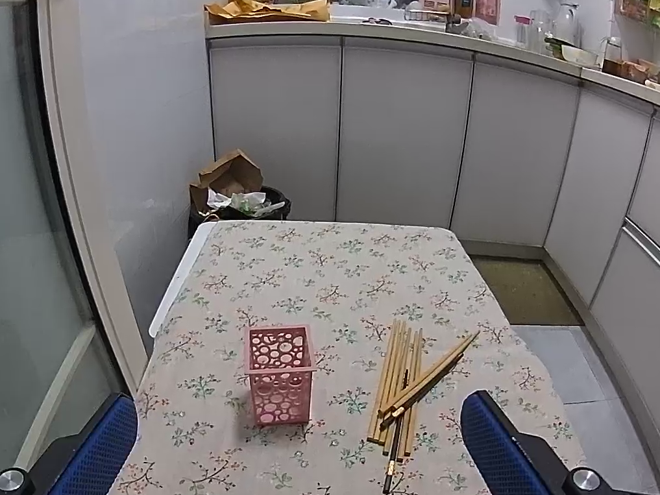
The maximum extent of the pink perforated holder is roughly 5 in.
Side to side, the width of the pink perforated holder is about 3 in.
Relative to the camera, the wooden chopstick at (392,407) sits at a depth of 19 in.
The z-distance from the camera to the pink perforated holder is 18 in.
